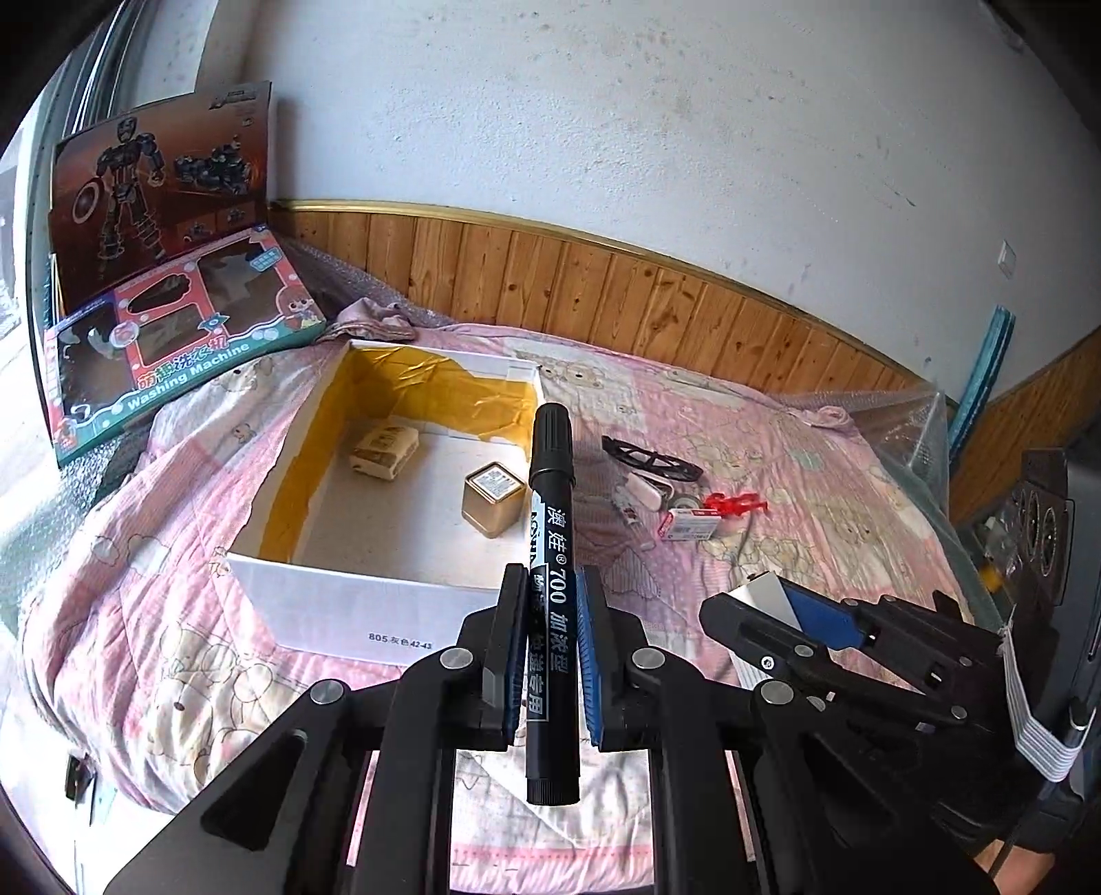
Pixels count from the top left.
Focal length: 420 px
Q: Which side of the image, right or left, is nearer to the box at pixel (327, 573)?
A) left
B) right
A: A) left
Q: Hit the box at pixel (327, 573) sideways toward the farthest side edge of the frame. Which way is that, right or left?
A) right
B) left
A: A) right
